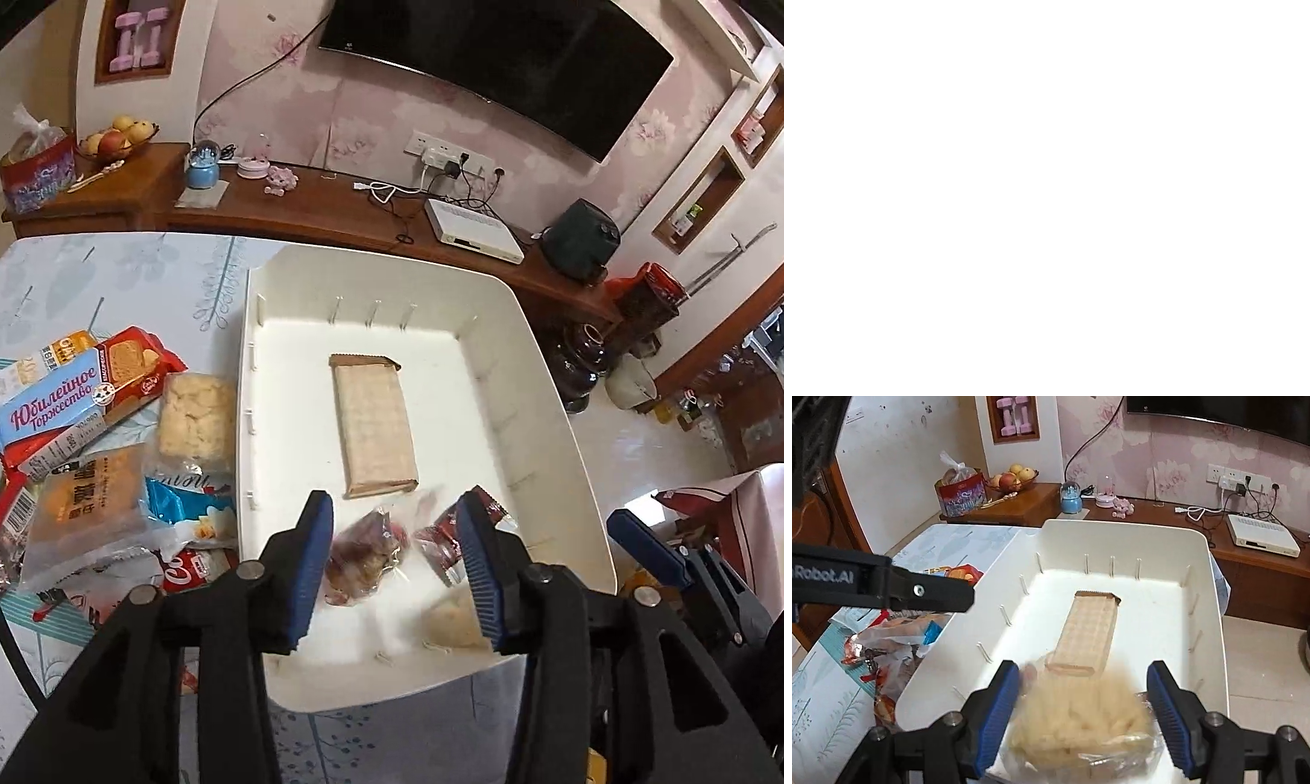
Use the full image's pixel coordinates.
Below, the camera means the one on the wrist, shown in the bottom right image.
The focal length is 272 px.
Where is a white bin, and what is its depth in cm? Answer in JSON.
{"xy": [1126, 532], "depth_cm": 34.2}
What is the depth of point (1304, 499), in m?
0.969
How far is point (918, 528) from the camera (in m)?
2.057
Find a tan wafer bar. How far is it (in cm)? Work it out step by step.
Location: (1088, 631)
Endpoints: (1062, 628), (1112, 640)
Size in the image = sqrt((1112 - 1062)^2 + (640 - 628)^2) = 51 px
True size ≈ 5.9 cm
Distance = focal length * true size / size in the image = 272 * 5.9 / 51 = 31.5 cm
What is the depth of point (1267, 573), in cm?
92.2
